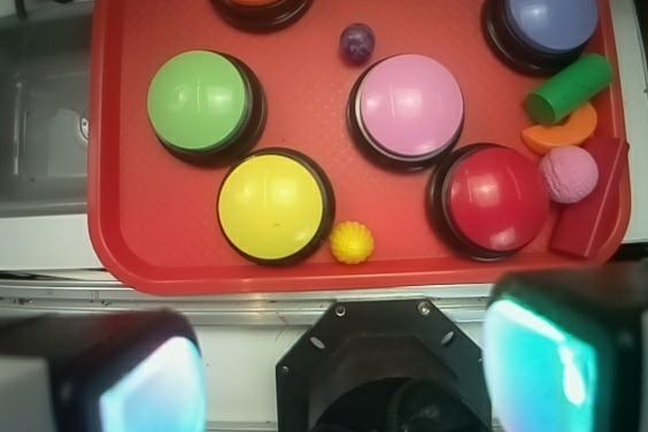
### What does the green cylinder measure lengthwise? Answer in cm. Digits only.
6.8

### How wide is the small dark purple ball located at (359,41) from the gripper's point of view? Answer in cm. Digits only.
2.5

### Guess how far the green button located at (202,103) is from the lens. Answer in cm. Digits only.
25.3

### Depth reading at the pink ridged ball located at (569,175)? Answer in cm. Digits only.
25.8

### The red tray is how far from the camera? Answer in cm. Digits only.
27.6

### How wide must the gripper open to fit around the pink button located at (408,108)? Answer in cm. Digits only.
7.7

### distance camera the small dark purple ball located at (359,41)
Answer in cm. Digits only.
26.6

